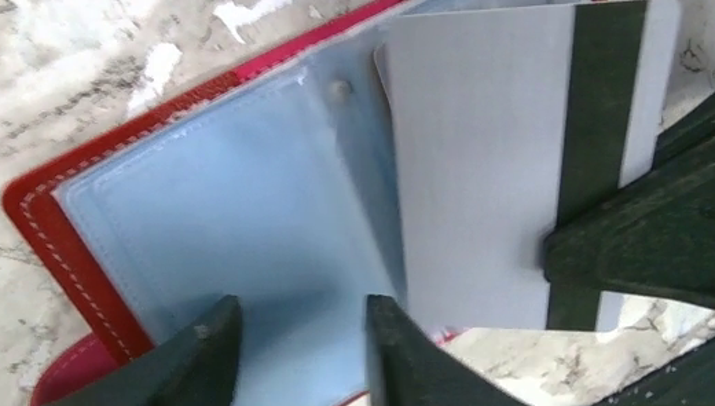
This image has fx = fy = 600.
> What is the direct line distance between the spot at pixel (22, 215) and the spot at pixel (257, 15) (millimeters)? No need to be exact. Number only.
68
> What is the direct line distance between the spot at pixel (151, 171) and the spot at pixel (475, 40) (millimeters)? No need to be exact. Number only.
74
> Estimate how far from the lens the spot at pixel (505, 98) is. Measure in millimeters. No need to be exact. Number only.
126
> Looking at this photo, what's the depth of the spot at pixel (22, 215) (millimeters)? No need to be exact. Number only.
126
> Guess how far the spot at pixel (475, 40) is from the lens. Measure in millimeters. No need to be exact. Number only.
121
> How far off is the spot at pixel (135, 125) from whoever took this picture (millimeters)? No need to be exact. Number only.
131
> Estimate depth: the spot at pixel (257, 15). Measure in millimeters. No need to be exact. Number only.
137
